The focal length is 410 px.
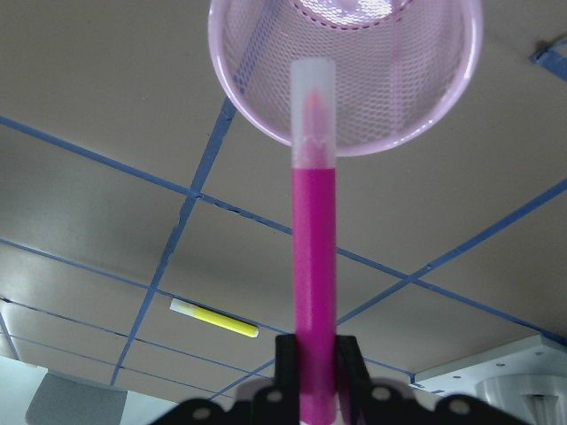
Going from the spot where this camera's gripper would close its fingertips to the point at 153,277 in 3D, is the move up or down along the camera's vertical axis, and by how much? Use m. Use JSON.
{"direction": "down", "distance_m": 0.026}

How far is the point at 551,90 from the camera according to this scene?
241 millimetres

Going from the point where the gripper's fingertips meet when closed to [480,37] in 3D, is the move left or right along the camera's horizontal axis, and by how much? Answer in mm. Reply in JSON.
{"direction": "right", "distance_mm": 49}

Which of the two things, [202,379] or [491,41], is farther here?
[202,379]

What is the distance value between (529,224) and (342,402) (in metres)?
0.276

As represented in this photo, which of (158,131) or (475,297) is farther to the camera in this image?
(475,297)

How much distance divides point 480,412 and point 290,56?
16.3cm

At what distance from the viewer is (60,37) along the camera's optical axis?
0.871 feet

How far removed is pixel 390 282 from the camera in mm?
443

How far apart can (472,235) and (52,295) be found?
0.604 metres

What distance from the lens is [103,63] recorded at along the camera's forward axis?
27.7 centimetres

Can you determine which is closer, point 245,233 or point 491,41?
point 491,41

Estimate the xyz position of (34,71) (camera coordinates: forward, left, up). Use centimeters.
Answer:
(29.1, 17.8, 10.0)

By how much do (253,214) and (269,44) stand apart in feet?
0.706

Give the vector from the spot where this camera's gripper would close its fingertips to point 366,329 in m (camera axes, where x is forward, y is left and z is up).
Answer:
(0.392, -0.097, -0.100)

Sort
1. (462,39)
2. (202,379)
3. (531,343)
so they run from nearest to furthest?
(462,39) → (531,343) → (202,379)

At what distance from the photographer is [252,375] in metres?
0.807

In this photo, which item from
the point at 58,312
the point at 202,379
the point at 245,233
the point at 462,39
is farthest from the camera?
the point at 202,379

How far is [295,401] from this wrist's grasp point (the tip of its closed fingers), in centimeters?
5.0

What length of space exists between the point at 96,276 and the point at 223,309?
17.7 cm

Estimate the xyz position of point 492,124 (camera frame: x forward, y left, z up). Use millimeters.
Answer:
(266, -134, 57)

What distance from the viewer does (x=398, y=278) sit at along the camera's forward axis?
1.427 ft

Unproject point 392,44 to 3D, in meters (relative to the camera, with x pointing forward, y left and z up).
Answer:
(0.200, -0.052, 0.082)

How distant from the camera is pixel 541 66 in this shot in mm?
231

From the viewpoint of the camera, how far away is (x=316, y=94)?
0.133m

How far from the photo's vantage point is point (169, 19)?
0.245 m

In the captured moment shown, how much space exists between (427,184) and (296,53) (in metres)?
0.167
